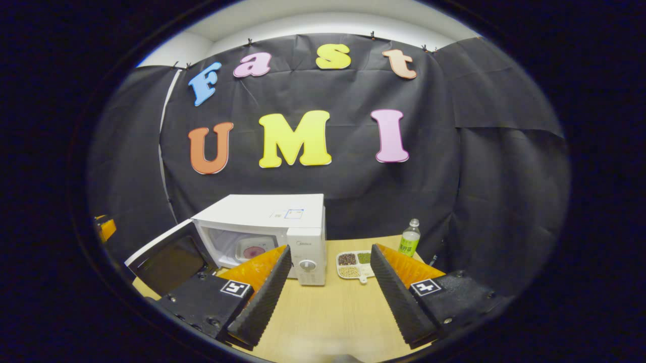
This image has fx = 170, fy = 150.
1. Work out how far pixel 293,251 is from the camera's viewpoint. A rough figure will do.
36 centimeters
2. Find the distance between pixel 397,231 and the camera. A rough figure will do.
83 centimeters
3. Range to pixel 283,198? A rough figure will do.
60 centimeters
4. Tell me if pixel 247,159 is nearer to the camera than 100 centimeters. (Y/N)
Y
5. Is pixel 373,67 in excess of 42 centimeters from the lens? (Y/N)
Y
